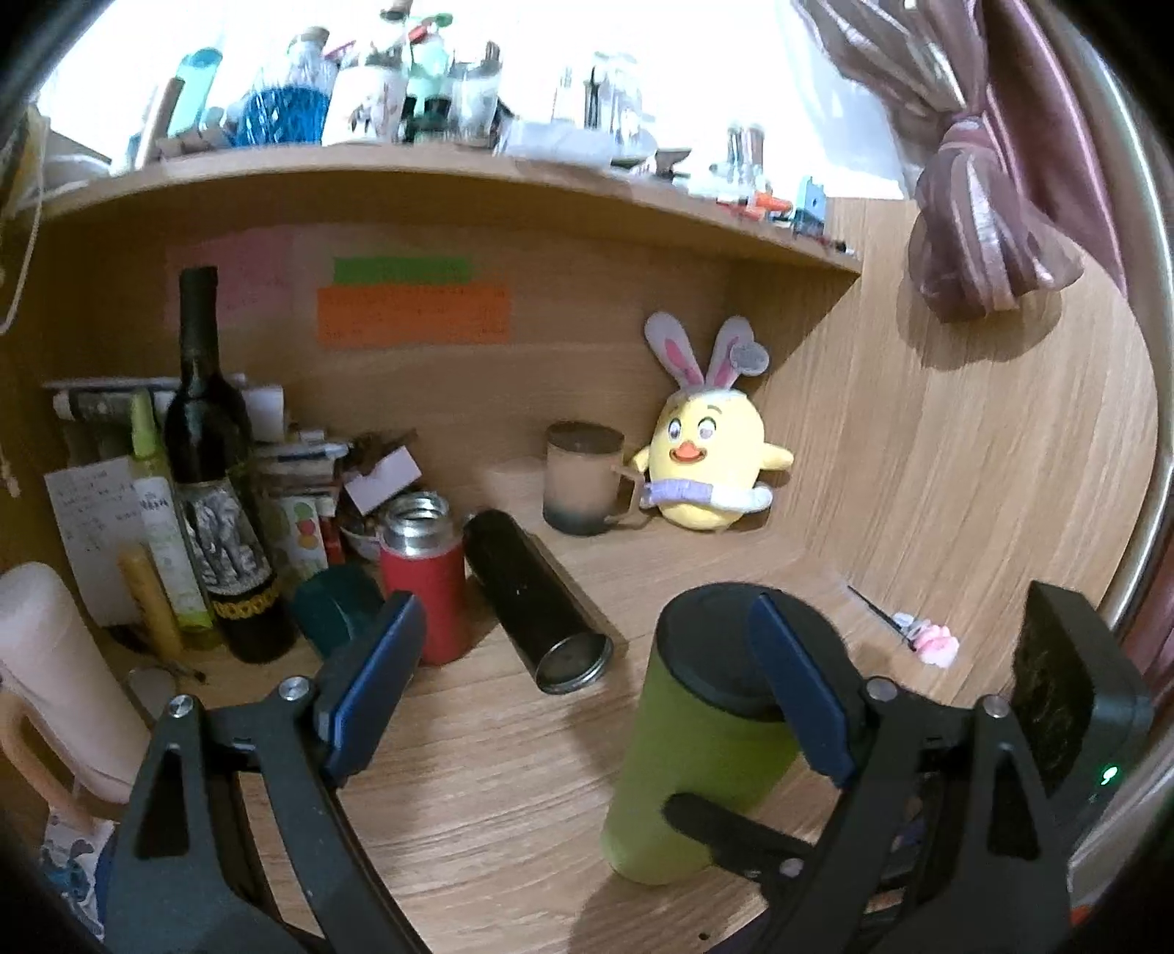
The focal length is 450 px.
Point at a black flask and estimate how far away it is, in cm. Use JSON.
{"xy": [536, 610], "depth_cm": 31.7}
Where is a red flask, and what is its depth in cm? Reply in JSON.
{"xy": [423, 580], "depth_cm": 28.1}
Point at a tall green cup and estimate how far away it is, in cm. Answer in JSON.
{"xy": [698, 764], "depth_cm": 11.2}
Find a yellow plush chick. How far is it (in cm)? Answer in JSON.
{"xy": [705, 462], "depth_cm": 51.2}
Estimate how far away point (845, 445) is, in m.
0.46
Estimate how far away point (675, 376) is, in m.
0.58
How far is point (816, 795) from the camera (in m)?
0.22
